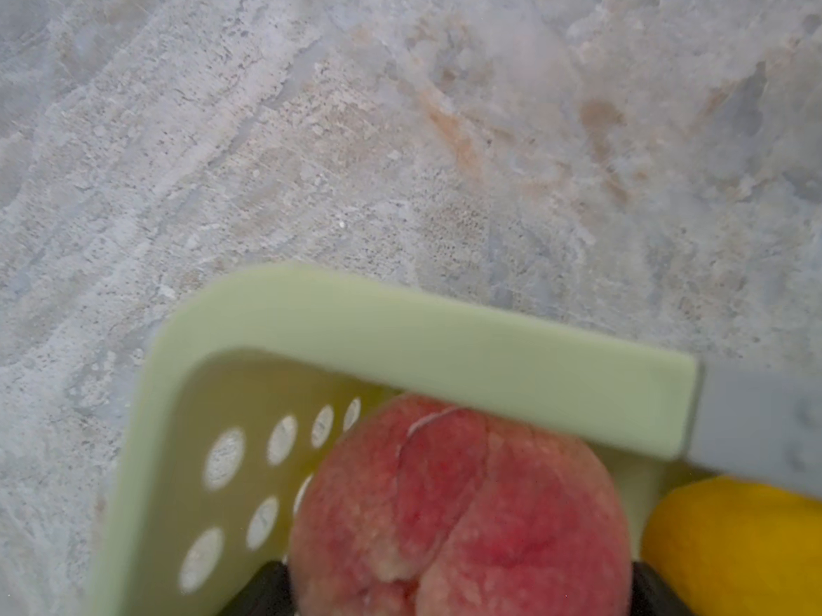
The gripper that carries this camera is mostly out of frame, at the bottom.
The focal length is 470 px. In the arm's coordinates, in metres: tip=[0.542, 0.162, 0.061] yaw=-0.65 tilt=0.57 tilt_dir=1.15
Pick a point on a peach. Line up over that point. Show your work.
Peach: at (459, 540)
Where the gripper would land: (463, 589)
Error right in the picture ~ 0.002 m
Error up in the picture ~ 0.015 m
Picture right, in the arm's axes = (cos(yaw), sin(yaw)) = (cos(-0.65), sin(-0.65)) = (0.796, -0.605)
Picture up, in the arm's axes = (-sin(yaw), cos(yaw)) = (0.605, 0.796)
Move = error right * picture right + error up * picture up = 0.002 * (0.796, -0.605) + 0.015 * (0.605, 0.796) = (0.011, 0.011) m
Target = tip + move = (0.542, 0.162) + (0.011, 0.011) = (0.553, 0.173) m
Length of the move = sqrt(0.011**2 + 0.011**2) = 0.016 m
Lined up before the move (within 0.02 m)? 0.016 < 0.02, so yes
